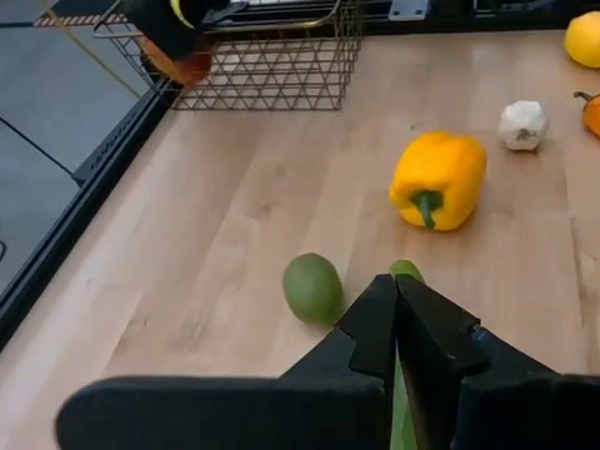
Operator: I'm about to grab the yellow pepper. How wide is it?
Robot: 0.070 m
